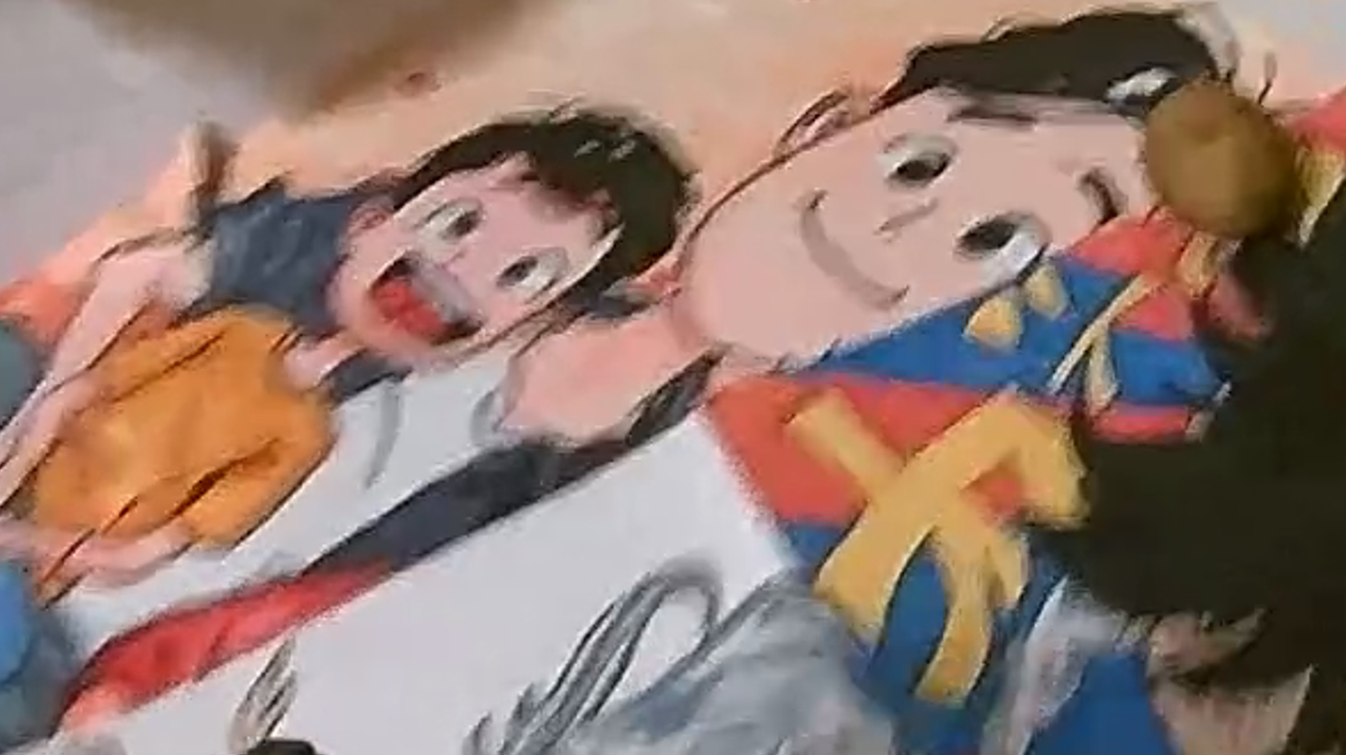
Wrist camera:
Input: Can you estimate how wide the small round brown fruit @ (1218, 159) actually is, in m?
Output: Maybe 0.030 metres.
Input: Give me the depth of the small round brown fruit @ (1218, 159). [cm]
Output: Depth: 27.4 centimetres.
